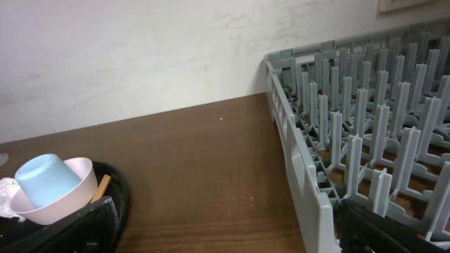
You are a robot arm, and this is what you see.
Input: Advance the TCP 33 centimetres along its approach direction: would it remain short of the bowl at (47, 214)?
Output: No.
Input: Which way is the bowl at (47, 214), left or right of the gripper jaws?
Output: Left.
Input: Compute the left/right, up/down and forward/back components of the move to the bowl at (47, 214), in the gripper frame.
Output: Left 24.6 centimetres, down 17.3 centimetres, forward 16.1 centimetres.
